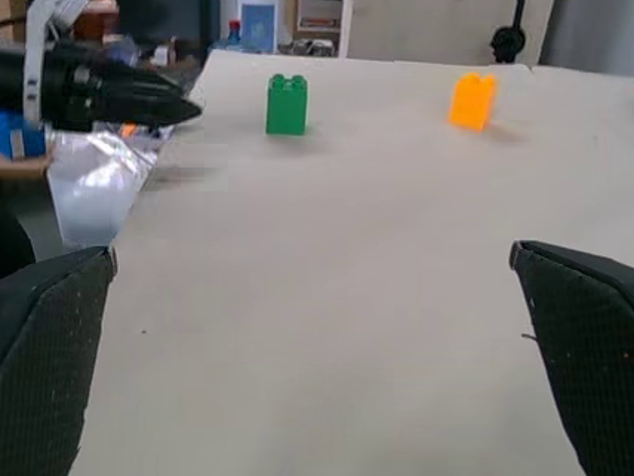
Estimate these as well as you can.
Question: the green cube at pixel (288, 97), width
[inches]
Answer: 1.3 inches

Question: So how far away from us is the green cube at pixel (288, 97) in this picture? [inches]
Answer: 18.5 inches

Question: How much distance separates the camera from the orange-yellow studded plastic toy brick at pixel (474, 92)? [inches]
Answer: 20.5 inches

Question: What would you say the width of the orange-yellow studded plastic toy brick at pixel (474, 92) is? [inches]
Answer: 1.4 inches

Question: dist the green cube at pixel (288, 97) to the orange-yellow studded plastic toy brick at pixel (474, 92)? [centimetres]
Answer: 17.5 centimetres

